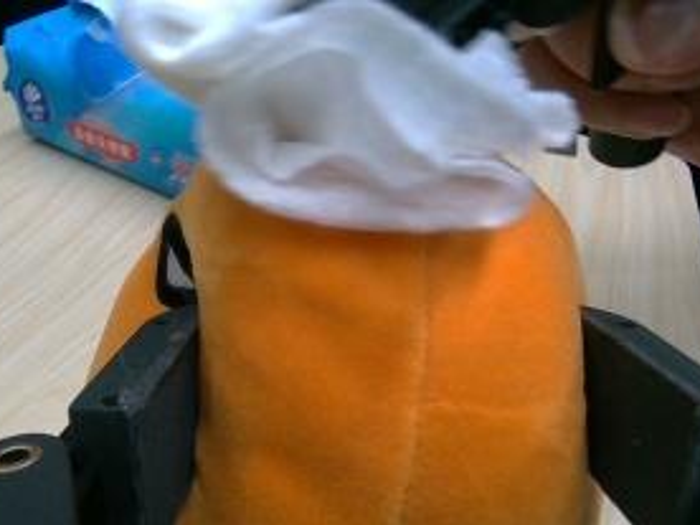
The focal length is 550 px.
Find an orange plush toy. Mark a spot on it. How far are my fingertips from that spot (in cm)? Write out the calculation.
Where the fingertips would meet: pixel (383, 341), depth ≈ 11.4 cm
Orange plush toy: pixel (394, 488), depth ≈ 7.0 cm
Forward = object depth - fingertip depth = 7.0 - 11.4 = -4.4 cm
Right of the fingertips ≈ -0.2 cm
Down from the fingertips ≈ 1.6 cm
Straight-line distance = √(forward² + right² + down²) = √((-4.4)² + (-0.2)² + 1.6²) = 4.7 cm
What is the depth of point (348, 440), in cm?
7.0
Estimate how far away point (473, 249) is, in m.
0.075
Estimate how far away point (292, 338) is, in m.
0.072
